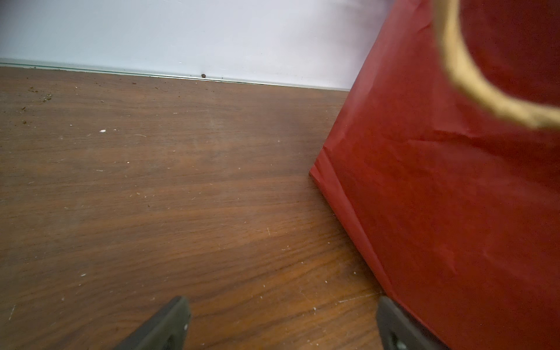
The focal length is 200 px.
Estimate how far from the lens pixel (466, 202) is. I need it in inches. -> 5.0
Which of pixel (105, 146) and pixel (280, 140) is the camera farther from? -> pixel (280, 140)
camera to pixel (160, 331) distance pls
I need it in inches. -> 2.8
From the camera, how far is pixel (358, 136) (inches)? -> 7.4
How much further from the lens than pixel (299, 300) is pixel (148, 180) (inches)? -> 1.3
